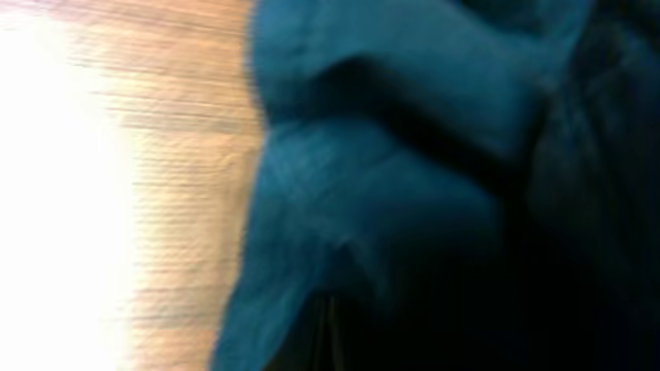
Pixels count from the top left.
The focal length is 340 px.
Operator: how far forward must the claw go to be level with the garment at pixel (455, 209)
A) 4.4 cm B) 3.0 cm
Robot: B
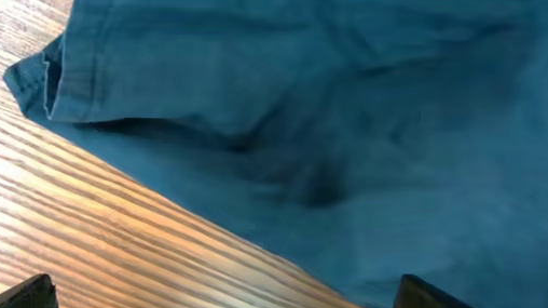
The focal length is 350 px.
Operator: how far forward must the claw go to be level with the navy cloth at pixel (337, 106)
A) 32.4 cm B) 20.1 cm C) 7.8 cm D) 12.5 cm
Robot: D
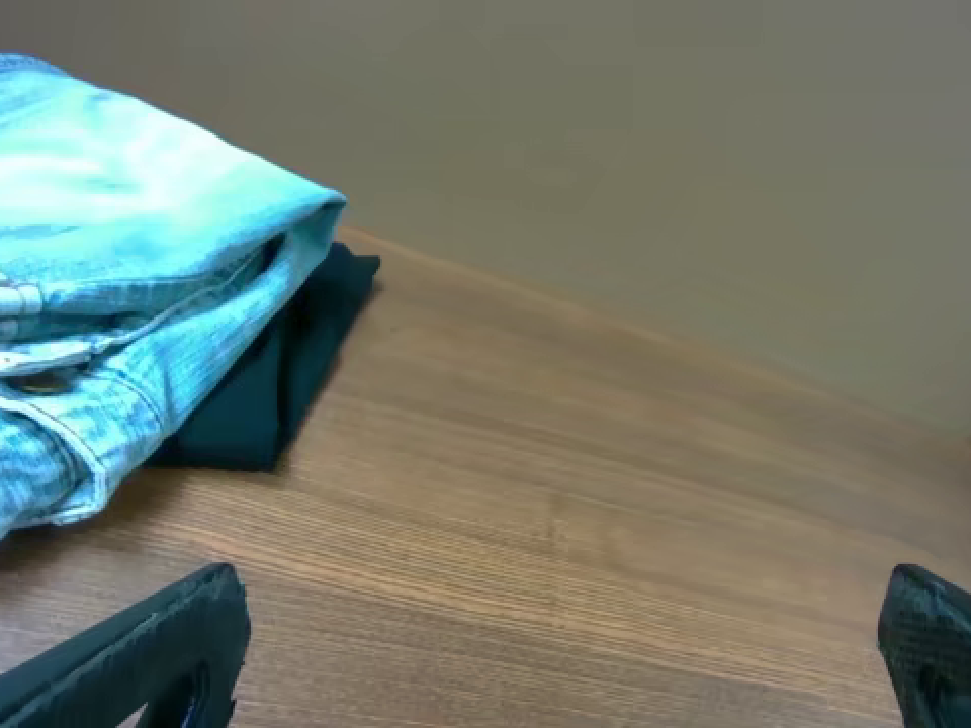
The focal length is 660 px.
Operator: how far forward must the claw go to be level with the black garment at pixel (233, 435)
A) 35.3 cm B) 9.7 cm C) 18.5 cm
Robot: C
